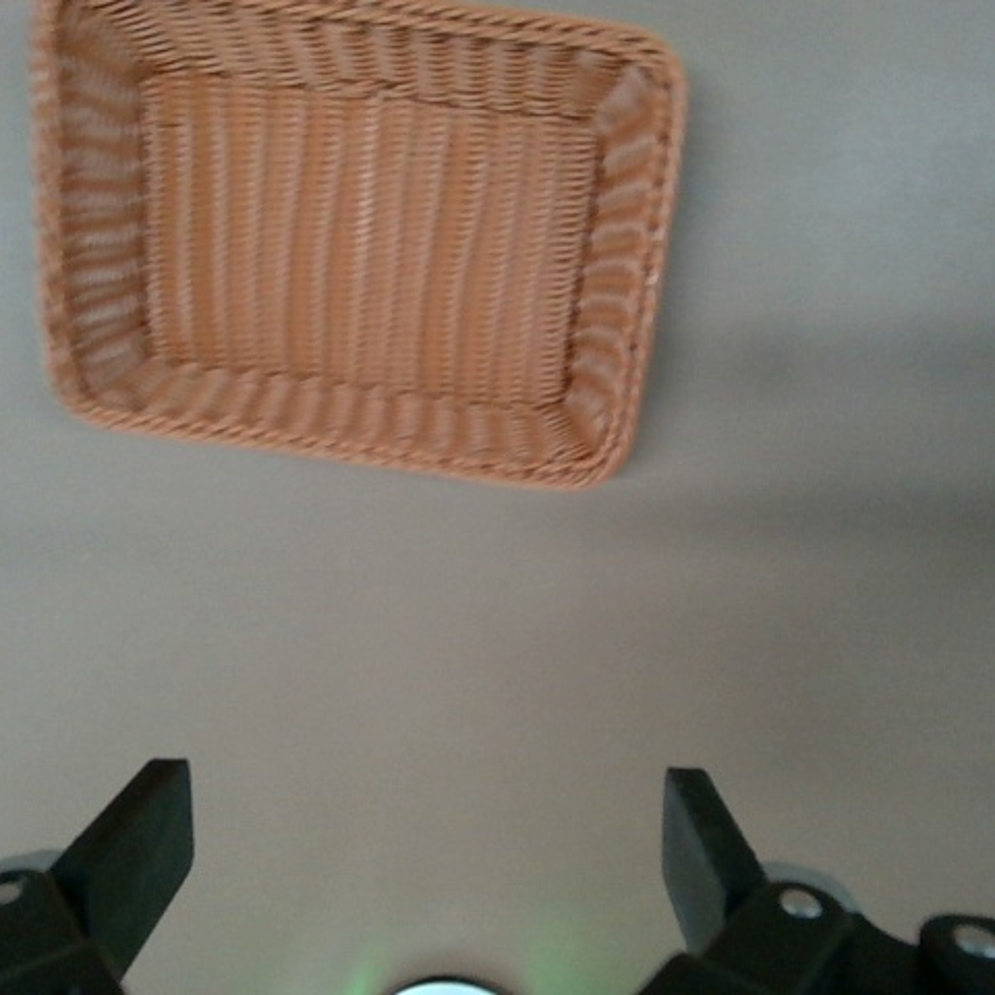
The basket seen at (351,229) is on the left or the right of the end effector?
left
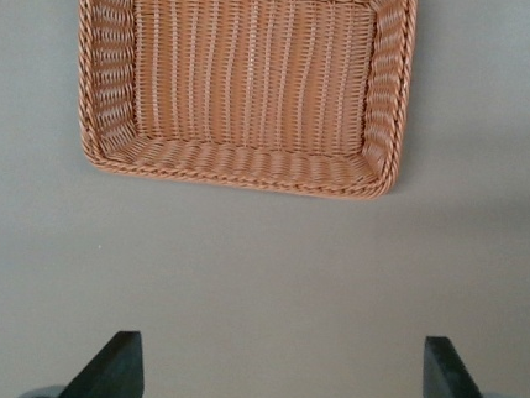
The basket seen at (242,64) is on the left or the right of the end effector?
left
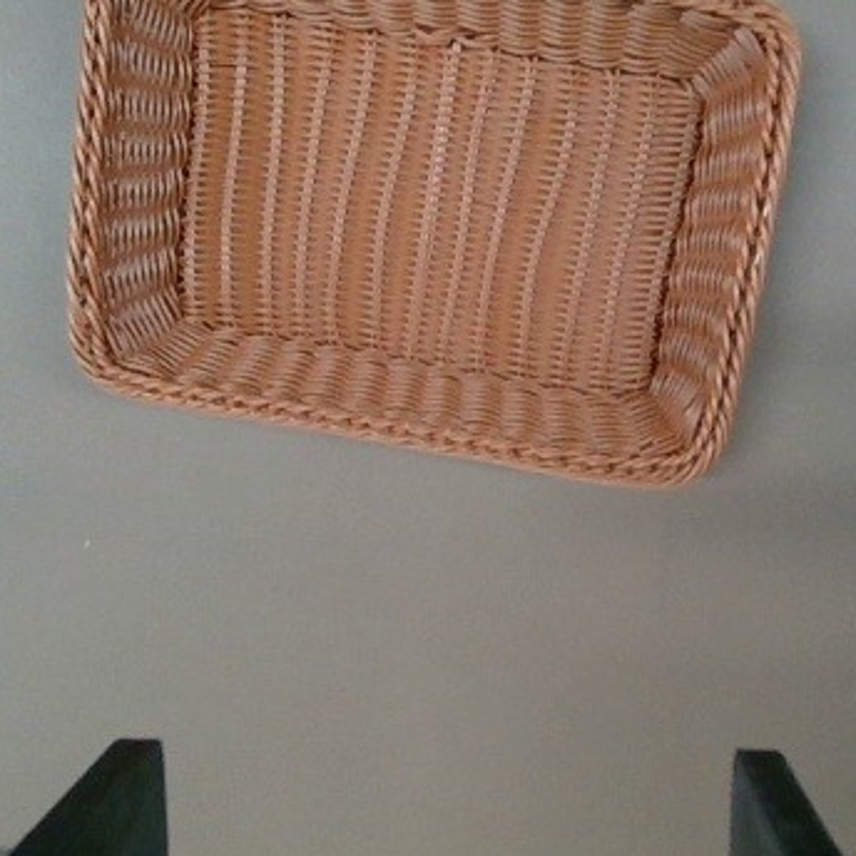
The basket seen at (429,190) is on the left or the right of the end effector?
left
